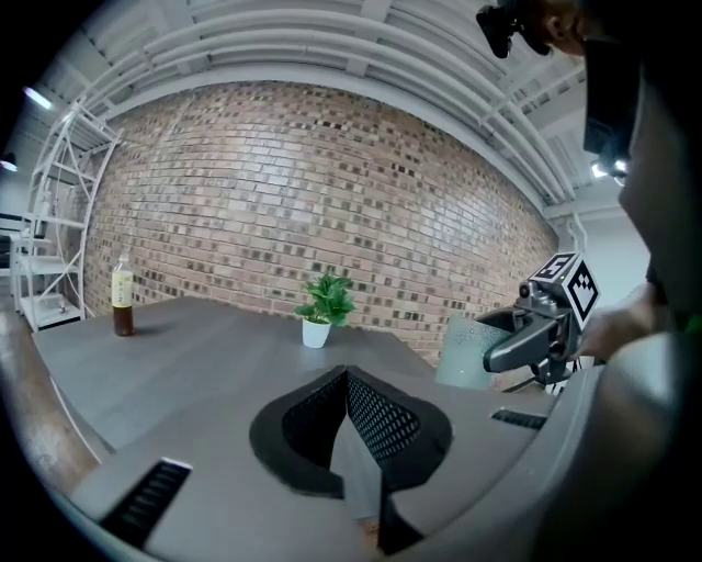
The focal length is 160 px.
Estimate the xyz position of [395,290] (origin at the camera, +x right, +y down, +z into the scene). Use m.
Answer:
(0.262, 0.057, 0.940)

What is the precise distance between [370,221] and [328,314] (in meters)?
0.589

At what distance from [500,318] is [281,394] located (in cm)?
42.3

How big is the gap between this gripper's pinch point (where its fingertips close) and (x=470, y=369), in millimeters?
121

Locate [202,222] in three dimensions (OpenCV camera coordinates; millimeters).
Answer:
(-814, -321, 705)

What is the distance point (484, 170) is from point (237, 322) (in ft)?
6.791

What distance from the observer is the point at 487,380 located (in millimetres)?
124

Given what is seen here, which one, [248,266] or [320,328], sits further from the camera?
[248,266]

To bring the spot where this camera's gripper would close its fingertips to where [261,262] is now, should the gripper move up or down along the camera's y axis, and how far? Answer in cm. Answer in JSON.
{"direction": "up", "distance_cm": 14.4}

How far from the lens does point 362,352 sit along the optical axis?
1.984ft

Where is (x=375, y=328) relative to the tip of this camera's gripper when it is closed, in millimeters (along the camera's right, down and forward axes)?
(139, 226, 820)

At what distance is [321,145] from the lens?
0.808 metres

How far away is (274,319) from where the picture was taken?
0.745 metres

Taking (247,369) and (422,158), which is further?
(422,158)

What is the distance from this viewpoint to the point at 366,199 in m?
0.879

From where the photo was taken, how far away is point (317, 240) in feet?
2.758

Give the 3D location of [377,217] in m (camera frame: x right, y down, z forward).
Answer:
(0.156, -0.355, 0.896)

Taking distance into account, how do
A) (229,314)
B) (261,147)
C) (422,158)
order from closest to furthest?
(229,314)
(261,147)
(422,158)

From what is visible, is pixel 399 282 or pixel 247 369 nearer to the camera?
pixel 247 369

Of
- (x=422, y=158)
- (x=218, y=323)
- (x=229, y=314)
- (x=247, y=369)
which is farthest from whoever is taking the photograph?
(x=422, y=158)

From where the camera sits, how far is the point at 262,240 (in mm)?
784

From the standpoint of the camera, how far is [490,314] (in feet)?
0.654

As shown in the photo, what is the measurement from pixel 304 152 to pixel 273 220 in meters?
0.444

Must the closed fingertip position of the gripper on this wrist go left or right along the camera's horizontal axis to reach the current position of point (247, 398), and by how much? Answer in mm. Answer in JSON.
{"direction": "left", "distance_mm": 211}

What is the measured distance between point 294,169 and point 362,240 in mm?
554

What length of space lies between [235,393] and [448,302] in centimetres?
118.2

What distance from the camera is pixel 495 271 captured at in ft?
3.672
